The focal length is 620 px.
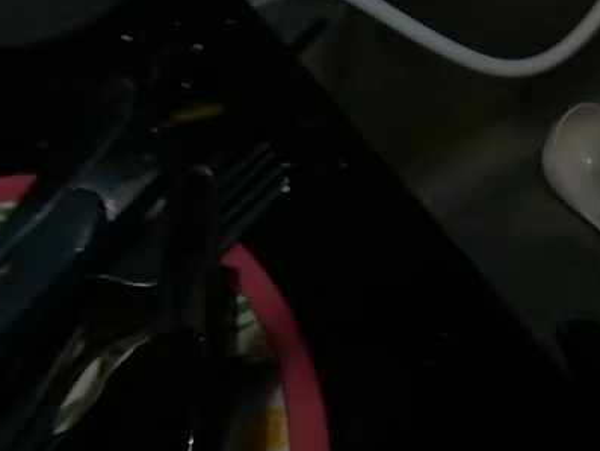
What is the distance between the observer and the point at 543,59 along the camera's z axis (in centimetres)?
35.8

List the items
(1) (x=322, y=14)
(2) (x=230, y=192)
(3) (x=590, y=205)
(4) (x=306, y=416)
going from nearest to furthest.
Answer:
(4) (x=306, y=416), (2) (x=230, y=192), (1) (x=322, y=14), (3) (x=590, y=205)

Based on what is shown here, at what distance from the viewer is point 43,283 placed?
151 mm

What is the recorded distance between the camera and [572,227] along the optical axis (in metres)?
0.415

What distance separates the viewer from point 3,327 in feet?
0.474

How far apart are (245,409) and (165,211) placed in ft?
0.192

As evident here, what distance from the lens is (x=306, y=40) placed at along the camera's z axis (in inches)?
12.62

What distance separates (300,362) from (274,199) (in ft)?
0.223

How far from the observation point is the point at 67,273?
154 millimetres

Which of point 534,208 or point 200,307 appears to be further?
point 534,208

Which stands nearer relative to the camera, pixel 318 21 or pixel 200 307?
pixel 200 307

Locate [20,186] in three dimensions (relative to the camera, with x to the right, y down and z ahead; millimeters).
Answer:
(-83, -11, 184)

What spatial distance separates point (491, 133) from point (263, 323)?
0.329m

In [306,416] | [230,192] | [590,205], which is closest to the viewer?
[306,416]

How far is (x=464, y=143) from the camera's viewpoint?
1.409ft

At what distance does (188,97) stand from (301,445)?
14.9 cm

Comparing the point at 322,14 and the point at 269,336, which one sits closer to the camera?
the point at 269,336

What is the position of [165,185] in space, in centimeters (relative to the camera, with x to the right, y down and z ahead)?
(-3.8, -1.1, 17.5)

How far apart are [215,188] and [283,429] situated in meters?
0.071

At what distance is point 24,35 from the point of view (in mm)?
276

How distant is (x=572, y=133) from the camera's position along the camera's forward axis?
0.447 m

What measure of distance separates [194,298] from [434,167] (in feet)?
1.029

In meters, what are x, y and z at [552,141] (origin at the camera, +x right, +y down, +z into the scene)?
(0.181, -0.060, 0.437)
